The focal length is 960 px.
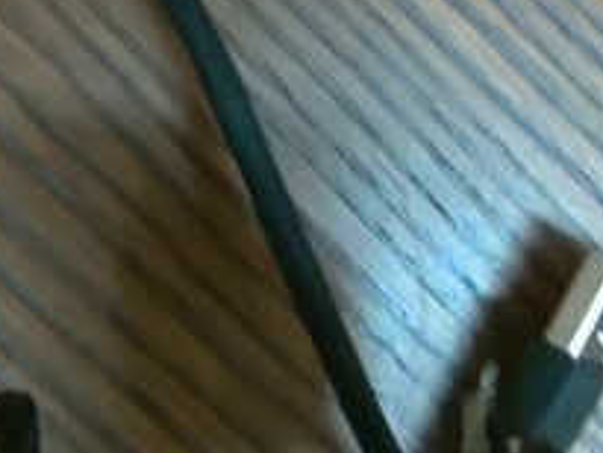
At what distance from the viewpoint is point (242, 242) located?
0.409ft

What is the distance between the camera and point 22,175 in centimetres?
11.8

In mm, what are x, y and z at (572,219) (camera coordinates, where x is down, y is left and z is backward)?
(-1, -37, -133)

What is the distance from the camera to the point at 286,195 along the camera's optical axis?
12.2cm

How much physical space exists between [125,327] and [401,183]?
40 millimetres

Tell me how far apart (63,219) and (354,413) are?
4.5 centimetres

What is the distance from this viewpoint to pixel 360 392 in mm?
127

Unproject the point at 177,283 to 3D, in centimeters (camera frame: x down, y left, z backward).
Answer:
(0.7, 1.6, -12.4)

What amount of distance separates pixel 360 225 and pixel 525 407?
3.1cm

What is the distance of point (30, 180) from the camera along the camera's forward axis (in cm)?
11.8

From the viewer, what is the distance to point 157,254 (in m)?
0.123

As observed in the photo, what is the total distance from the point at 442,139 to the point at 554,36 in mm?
21

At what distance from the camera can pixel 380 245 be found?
0.420ft

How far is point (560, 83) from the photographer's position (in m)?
0.129

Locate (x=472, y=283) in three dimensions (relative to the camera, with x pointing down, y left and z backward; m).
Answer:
(0.007, -0.023, -0.131)

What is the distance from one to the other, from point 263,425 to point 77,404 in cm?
2.4

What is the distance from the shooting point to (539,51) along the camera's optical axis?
5.05 inches

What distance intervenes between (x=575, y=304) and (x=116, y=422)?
0.062 meters
